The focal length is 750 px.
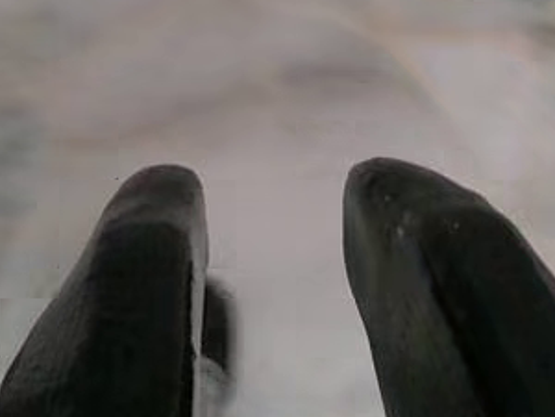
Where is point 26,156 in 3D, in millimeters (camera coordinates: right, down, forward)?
(-224, -45, 650)

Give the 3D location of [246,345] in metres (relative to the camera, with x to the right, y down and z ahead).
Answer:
(-0.026, 0.111, 0.622)

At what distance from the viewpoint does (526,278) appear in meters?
0.068

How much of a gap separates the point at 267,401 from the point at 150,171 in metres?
0.552

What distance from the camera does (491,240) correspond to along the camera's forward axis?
7.2cm

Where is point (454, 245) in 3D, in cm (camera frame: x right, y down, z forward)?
(1.6, 0.3, 7.2)

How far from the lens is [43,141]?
2.142 feet

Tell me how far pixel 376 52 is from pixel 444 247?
1.993 feet

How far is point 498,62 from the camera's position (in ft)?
2.126

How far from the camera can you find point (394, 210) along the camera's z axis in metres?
0.082

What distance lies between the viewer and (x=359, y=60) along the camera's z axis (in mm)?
660

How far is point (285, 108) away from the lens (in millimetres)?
652

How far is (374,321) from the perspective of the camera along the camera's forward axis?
0.090 m

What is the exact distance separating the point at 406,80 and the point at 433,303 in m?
0.598

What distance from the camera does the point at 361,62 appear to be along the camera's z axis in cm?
65.8
